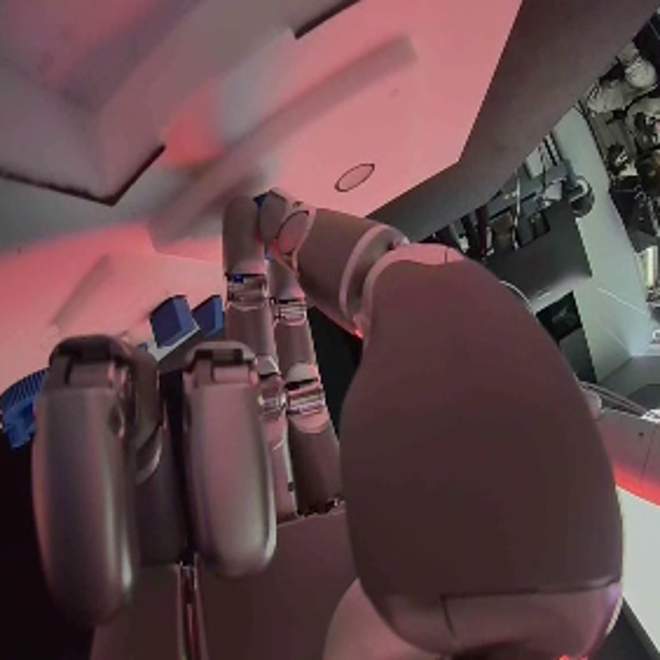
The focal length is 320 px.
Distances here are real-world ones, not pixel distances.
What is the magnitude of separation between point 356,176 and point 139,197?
10.3 cm

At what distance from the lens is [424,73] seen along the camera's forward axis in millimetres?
104

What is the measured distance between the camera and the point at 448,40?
9.0cm

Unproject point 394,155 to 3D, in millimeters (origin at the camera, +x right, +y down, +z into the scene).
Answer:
(34, -75, 156)

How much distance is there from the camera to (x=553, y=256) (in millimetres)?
1244

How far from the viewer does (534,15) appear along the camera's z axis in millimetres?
93

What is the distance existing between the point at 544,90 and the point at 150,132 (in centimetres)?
25.9

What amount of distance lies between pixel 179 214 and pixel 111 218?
2.5 centimetres

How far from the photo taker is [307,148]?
10.8 centimetres

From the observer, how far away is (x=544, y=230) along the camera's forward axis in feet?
4.13

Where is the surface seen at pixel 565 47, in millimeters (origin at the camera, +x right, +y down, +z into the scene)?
(139, -138, 127)

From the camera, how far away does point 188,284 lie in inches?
6.43

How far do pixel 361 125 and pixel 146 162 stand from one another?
0.08 meters

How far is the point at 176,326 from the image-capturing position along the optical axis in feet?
0.53

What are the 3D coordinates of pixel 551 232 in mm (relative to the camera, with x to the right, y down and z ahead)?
(1048, -374, 1243)

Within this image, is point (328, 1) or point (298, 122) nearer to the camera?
point (328, 1)

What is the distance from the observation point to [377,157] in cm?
14.6

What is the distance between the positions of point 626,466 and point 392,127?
46.0 centimetres

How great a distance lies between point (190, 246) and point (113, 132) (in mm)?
87

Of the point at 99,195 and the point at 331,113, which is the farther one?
the point at 331,113

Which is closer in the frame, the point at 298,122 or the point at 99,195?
the point at 99,195
